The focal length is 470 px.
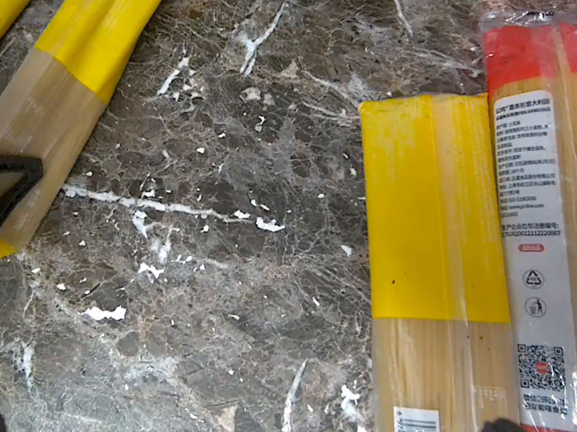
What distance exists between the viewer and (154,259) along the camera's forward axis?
35.0cm

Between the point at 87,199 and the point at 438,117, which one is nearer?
the point at 438,117

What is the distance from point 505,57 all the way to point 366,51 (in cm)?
9.7

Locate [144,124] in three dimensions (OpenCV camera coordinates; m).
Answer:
(-0.121, -0.071, 0.376)

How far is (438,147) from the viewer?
323mm

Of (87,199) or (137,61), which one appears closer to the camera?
(87,199)

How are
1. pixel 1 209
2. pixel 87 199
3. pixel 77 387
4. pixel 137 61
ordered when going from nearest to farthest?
pixel 1 209 → pixel 77 387 → pixel 87 199 → pixel 137 61

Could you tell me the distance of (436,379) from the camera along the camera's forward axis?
28.9 centimetres

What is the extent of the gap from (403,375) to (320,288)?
7.5 centimetres

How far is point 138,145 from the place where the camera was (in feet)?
1.221

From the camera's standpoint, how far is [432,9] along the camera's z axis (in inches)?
14.87

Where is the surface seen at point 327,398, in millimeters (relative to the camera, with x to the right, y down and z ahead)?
(23, 109, 322)

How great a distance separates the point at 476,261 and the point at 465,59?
0.152 m

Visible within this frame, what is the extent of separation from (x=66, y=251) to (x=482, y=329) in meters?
0.293

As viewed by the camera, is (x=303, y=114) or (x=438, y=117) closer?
(x=438, y=117)

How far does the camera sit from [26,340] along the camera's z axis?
1.131 feet

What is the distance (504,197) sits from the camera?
32.2 cm

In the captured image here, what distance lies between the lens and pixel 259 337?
33.3 centimetres

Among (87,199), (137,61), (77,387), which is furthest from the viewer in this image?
(137,61)

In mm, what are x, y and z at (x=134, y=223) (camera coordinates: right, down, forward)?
(-120, 5, 357)

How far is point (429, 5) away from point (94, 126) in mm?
289

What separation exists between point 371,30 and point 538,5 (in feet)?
0.408

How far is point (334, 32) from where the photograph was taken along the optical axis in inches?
15.01
